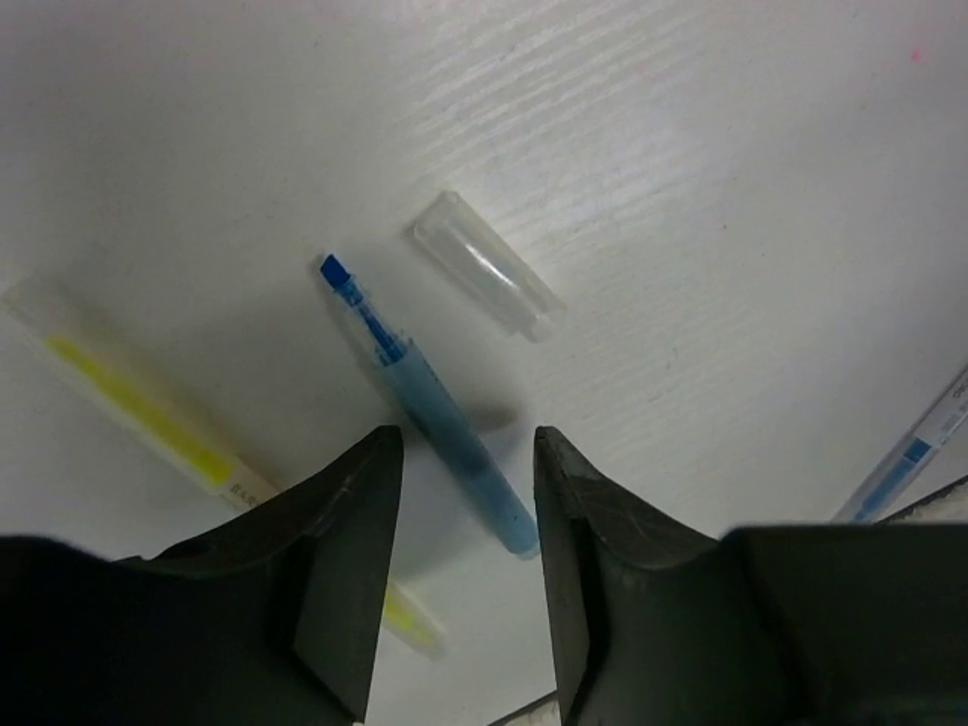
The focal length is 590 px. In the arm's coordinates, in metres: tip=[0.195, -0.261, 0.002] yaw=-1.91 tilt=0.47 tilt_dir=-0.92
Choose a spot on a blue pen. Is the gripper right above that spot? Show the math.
Blue pen: pixel (404, 369)
Spot straight below the gripper: (462, 429)
Gap right in the picture: about -0.013 m
Gap up in the picture: about 0.019 m
Picture right, in the arm's axes = (cos(yaw), sin(yaw)) = (cos(-1.91), sin(-1.91)) = (-0.333, -0.943)
Picture up, in the arm's axes = (-sin(yaw), cos(yaw)) = (0.943, -0.333)
Move = gap right * picture right + gap up * picture up = -0.013 * (-0.333, -0.943) + 0.019 * (0.943, -0.333) = (0.022, 0.006) m
Target = tip + move = (0.195, -0.261) + (0.022, 0.006) = (0.217, -0.255) m
Length of the move = sqrt(0.022^2 + 0.006^2) = 0.023 m
Lined up (within 0.02 m)? 0.023 >= 0.02, so no
